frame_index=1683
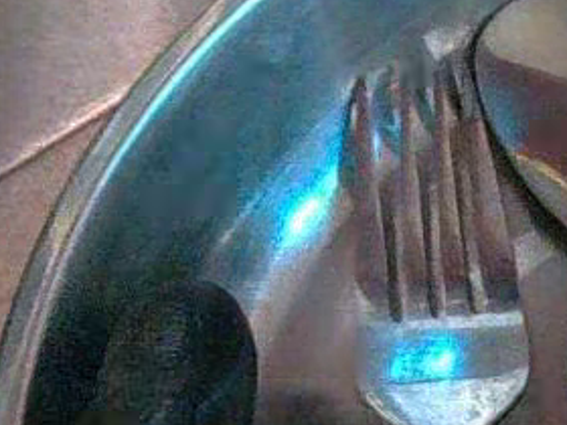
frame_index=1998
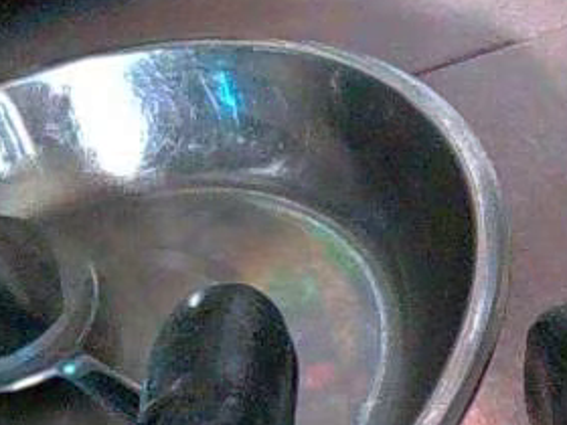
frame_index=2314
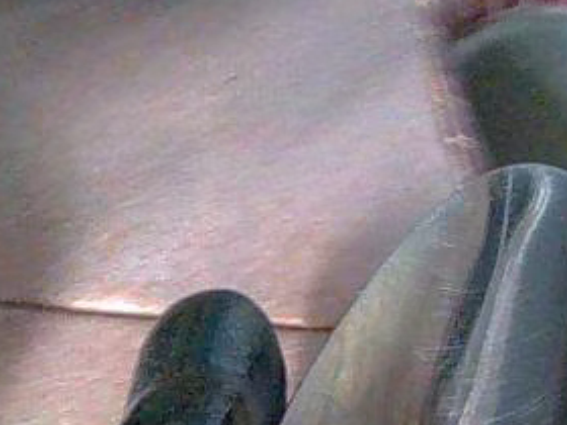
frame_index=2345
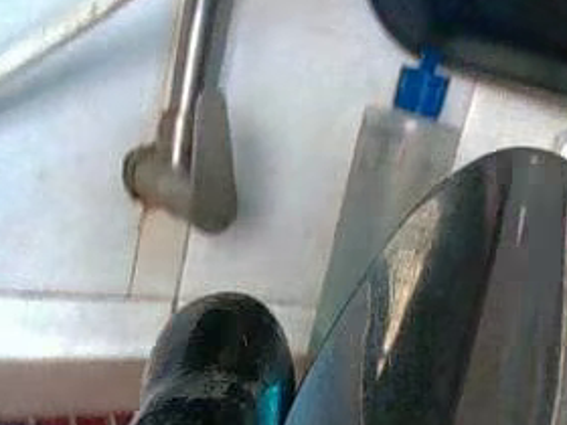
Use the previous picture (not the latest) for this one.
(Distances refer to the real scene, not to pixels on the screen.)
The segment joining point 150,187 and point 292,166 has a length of 3 centimetres.
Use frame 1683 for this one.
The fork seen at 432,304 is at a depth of 11 centimetres.
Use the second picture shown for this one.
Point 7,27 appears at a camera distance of 31 centimetres.
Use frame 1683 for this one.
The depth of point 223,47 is 12 centimetres.
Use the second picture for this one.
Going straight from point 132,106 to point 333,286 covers 7 centimetres.
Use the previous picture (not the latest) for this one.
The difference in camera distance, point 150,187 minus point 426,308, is 6 centimetres.
